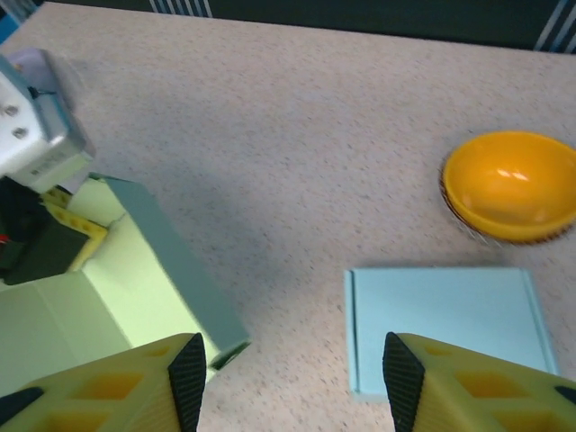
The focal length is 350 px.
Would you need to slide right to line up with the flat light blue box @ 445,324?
Yes.
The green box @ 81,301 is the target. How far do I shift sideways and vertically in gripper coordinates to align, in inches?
7 in left / 4 in down.
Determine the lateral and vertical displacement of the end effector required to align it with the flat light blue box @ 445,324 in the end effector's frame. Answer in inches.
5 in right / 5 in down.
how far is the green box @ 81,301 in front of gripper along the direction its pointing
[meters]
0.15 m.
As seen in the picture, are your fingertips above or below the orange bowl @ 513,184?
Below.
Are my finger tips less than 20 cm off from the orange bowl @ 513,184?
No.
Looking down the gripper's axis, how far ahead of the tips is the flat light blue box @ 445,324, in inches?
6 in.
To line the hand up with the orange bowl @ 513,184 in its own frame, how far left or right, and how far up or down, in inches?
8 in right / 2 in down.
